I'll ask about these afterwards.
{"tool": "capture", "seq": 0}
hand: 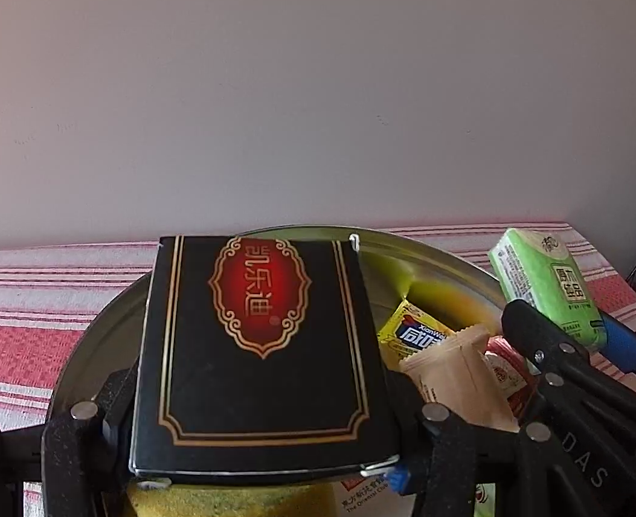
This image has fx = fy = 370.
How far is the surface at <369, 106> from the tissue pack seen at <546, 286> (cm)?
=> 21.5 cm
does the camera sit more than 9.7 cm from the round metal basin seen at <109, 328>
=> Yep
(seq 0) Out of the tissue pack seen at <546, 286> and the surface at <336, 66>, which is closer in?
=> The tissue pack seen at <546, 286>
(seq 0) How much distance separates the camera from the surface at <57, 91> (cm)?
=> 21.4 cm
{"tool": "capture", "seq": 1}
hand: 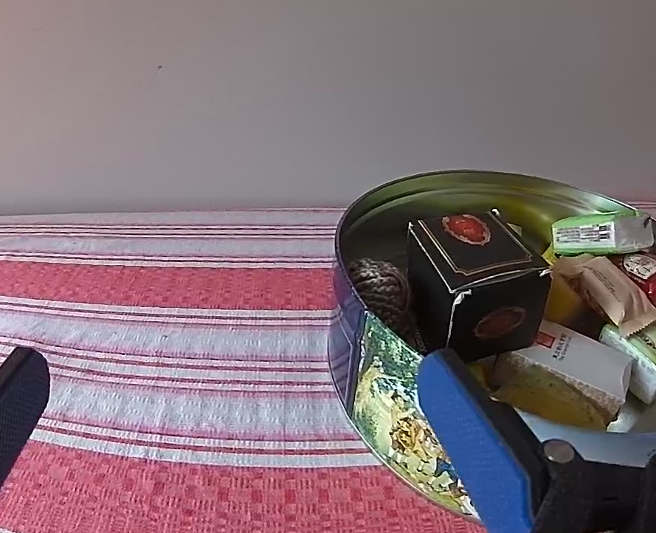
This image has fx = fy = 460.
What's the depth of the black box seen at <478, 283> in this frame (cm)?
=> 18.7 cm
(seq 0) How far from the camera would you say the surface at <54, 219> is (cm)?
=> 27.7 cm
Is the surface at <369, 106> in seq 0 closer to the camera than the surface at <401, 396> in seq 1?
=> Nope
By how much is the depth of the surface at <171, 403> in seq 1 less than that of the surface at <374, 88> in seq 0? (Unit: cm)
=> 7.3 cm
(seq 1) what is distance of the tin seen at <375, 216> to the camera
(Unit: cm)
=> 29.4 cm
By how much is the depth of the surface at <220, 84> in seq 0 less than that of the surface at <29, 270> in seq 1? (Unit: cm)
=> 5.1 cm
